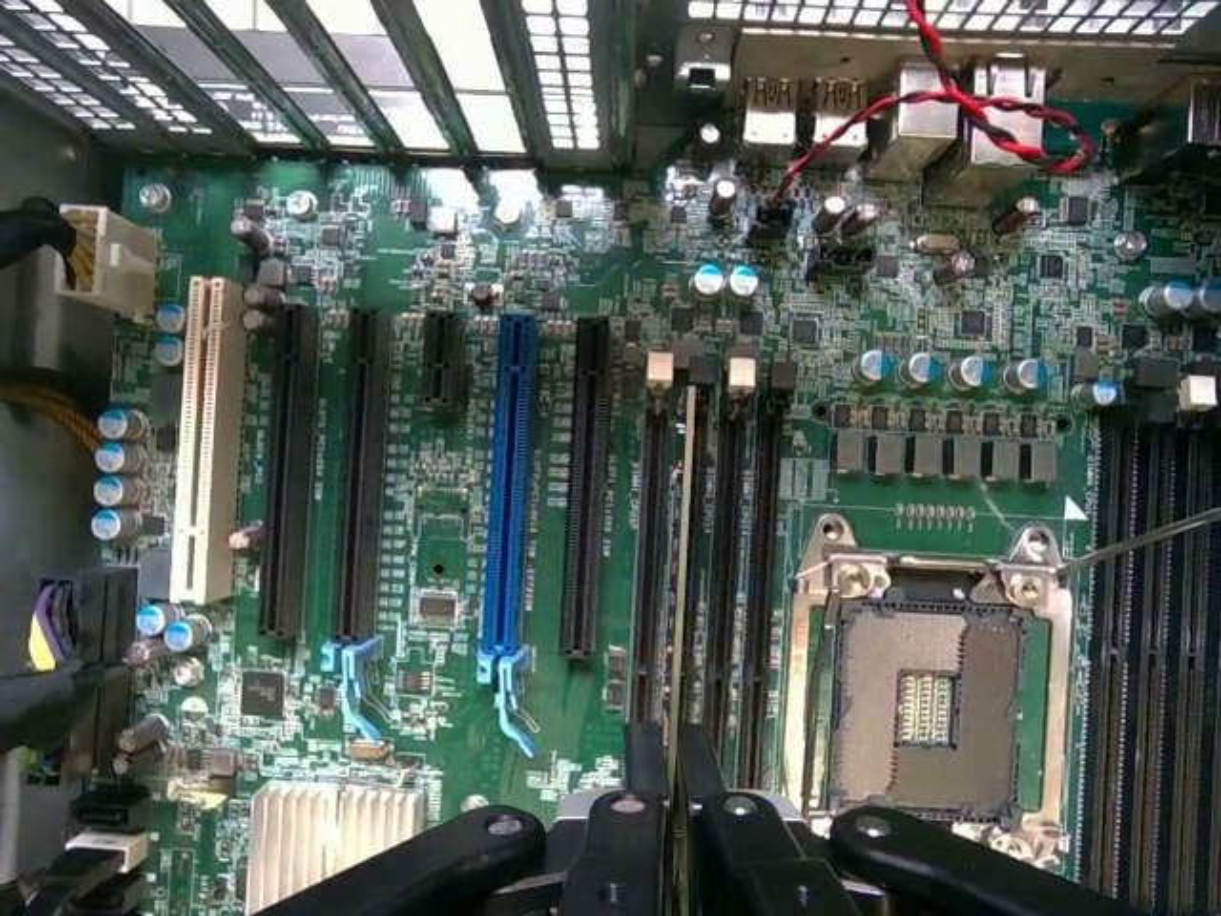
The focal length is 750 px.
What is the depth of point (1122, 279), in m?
0.205
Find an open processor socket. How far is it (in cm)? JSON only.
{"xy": [937, 668], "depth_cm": 20.3}
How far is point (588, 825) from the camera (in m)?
0.098
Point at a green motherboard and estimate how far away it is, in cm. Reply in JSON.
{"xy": [437, 365], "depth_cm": 20.1}
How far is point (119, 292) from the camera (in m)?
0.194
